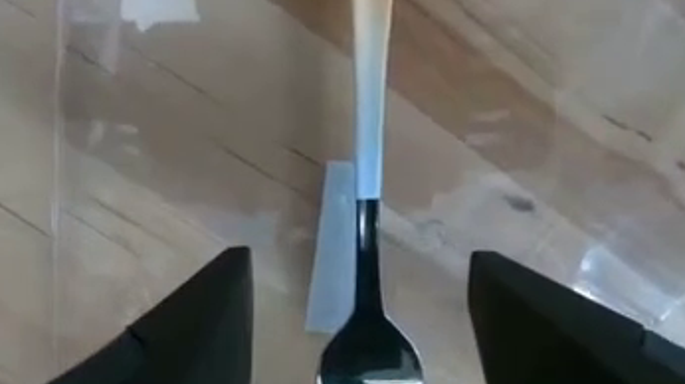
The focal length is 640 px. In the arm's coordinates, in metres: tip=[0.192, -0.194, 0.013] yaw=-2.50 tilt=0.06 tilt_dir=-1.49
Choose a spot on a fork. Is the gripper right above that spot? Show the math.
Fork: at (365, 165)
Going straight down, the gripper lands at: (370, 238)
Offset right in the image ≈ -0.001 m
Offset up in the image ≈ 0.016 m
Image right, in the arm's axes = (cos(yaw), sin(yaw)) = (cos(-2.50), sin(-2.50)) = (-0.801, -0.598)
Image up, in the arm's axes = (-sin(yaw), cos(yaw)) = (0.598, -0.801)
Move = offset right × image right + offset up × image up = -0.001 × (-0.801, -0.598) + 0.016 × (0.598, -0.801) = (0.010, -0.012) m
New position = tip + move = (0.192, -0.194) + (0.010, -0.012) = (0.202, -0.206) m
Distance to move = √(0.010² + (-0.012)²) = 0.016 m
Lined up (within 0.02 m)? 0.016 < 0.02, so yes
